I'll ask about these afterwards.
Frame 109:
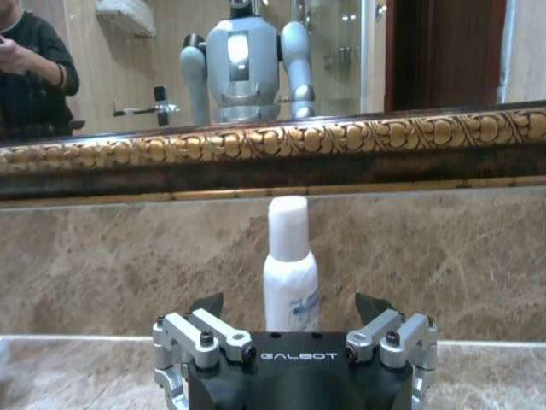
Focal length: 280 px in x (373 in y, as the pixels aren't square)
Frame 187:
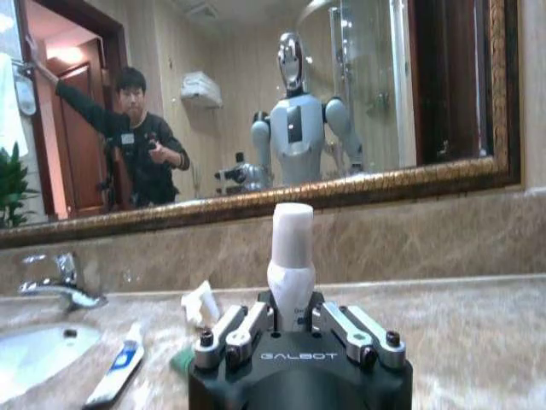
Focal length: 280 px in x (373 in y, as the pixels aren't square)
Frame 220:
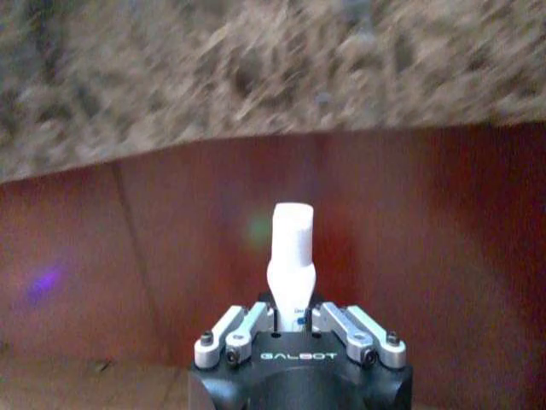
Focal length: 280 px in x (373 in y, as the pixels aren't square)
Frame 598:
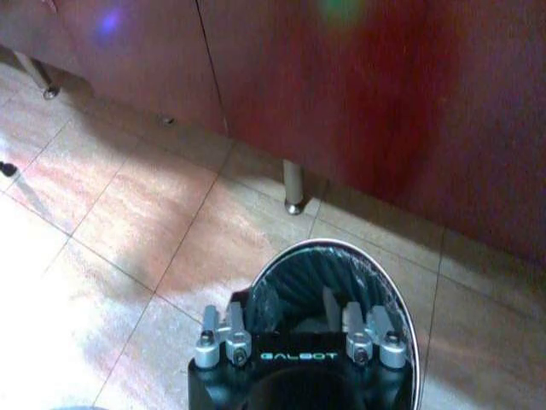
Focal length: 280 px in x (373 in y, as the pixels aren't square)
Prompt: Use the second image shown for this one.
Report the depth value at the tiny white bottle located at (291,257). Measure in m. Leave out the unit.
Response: 0.185

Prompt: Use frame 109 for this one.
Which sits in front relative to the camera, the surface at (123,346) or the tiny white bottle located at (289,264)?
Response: tiny white bottle located at (289,264)

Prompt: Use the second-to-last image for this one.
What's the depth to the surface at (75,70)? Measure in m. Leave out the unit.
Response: 0.295

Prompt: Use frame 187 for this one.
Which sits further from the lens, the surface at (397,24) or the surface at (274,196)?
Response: surface at (397,24)

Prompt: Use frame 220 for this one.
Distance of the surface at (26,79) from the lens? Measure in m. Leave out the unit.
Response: 0.290

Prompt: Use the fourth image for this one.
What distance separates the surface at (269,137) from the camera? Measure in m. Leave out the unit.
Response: 0.561

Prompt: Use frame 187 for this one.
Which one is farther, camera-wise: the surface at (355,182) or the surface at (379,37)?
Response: surface at (379,37)

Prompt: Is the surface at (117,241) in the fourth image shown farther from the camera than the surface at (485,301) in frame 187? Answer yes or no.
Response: yes

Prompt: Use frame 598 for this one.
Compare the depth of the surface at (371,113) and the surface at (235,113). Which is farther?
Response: surface at (235,113)

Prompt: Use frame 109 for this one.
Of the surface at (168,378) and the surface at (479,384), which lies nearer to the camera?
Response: surface at (168,378)

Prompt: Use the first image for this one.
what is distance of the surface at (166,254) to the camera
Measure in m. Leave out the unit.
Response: 0.311

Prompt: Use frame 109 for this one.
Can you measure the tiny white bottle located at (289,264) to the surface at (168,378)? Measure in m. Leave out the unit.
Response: 0.086

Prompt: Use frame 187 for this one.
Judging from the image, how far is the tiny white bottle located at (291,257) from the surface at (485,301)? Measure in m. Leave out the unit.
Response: 0.460

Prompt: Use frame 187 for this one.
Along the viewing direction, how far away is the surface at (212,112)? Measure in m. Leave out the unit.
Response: 3.138

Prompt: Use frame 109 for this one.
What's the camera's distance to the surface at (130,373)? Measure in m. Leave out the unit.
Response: 0.283

